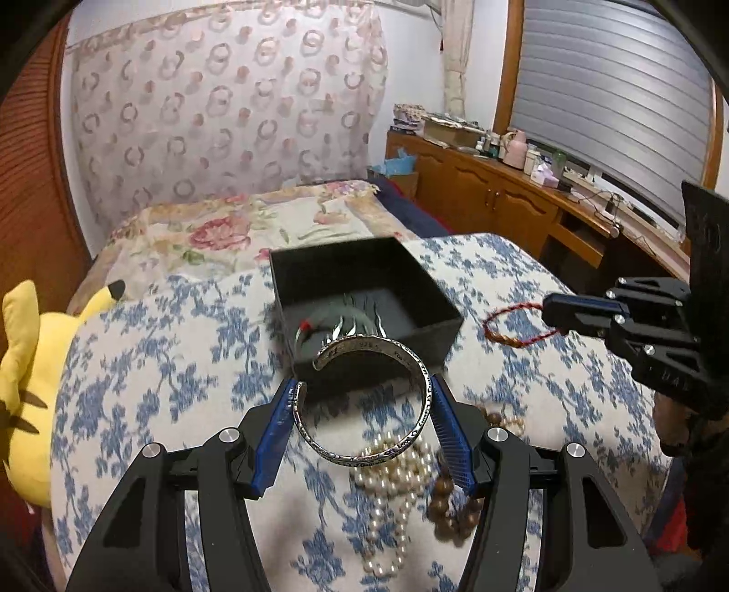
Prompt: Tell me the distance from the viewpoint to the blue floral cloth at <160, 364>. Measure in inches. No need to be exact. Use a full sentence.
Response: The depth of the blue floral cloth at <160, 364> is 8in.

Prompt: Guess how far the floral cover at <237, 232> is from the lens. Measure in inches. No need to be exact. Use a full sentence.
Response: The floral cover at <237, 232> is at a depth of 37in.

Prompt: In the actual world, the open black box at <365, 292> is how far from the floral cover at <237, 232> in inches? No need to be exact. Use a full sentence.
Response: The estimated distance from the floral cover at <237, 232> to the open black box at <365, 292> is 33in.

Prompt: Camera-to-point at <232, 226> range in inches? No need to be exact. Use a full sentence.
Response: In camera coordinates, the point at <232, 226> has a depth of 39in.

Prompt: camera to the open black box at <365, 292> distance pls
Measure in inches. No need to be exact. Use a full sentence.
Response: The distance from the camera to the open black box at <365, 292> is 12in.

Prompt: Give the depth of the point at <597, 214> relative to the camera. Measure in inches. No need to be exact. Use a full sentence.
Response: The distance from the camera to the point at <597, 214> is 38in.

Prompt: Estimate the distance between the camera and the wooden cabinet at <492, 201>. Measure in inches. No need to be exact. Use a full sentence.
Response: Measured from the camera, the wooden cabinet at <492, 201> is 53in away.

